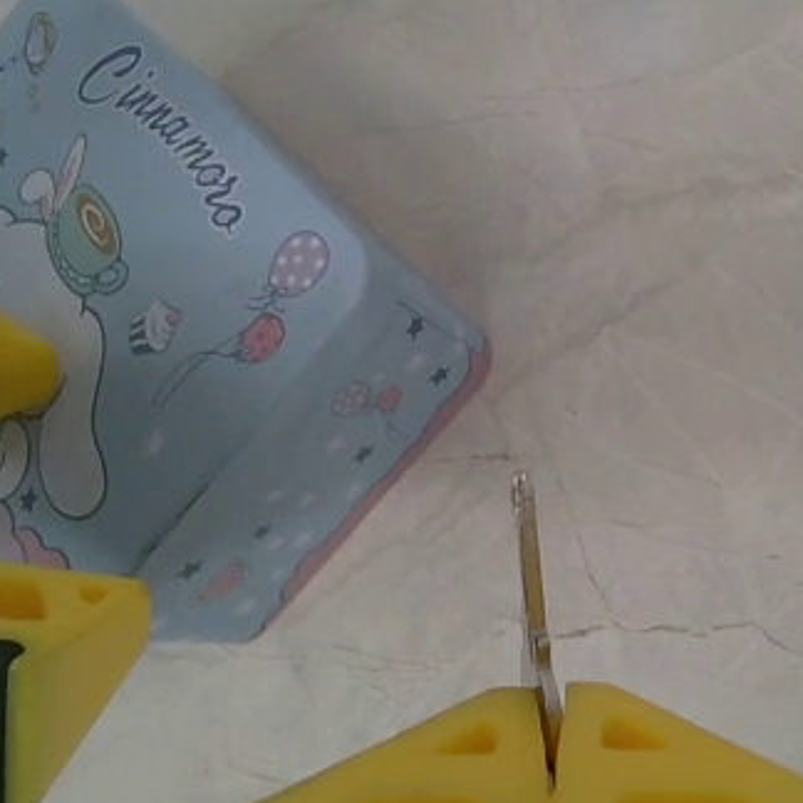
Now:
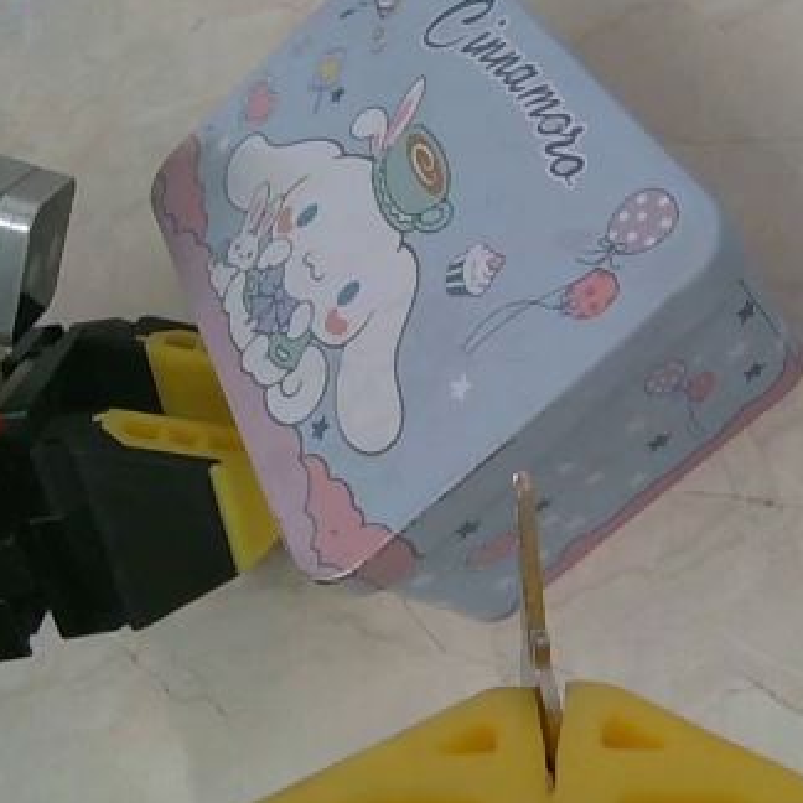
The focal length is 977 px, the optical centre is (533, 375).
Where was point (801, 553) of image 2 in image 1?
[539, 497]
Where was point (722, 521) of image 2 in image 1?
[467, 482]
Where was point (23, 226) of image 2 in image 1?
moved
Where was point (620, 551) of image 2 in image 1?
[382, 527]
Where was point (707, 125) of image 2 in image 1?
[400, 113]
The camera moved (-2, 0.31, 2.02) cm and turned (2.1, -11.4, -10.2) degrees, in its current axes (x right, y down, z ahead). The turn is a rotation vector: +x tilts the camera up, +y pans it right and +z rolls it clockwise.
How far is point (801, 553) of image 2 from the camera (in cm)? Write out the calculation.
Match in image 1: (539, 497)
Lens distortion: small
Without the rotation = (539, 497) rotated by (-2.1, 11.4, 10.2) degrees = (710, 553)
Disparity in x = 710 − 801 = -91 px
Pixels from centre = 710 − 533 = 177 px
Depth = (focal length × move right − pixels from centre × move ahead) ÷ disparity = (977 × (-2) − 177 × 2.02) ÷ (-91) = (-1954 − 357.54) ÷ (-91) = -2311.54 ÷ (-91) = 25.4 cm
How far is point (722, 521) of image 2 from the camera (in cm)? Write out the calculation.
Match in image 1: (467, 482)
Lens distortion: small
Without the rotation = (467, 482) rotated by (-2.1, 11.4, 10.2) degrees = (640, 523)
Disparity in x = 640 − 722 = -82 px
Pixels from centre = 640 − 533 = 107 px
Depth = (focal length × move right − pixels from centre × move ahead) ÷ disparity = (977 × (-2) − 107 × 2.02) ÷ (-82) = (-1954 − 216.14) ÷ (-82) = -2170.14 ÷ (-82) = 26.5 cm
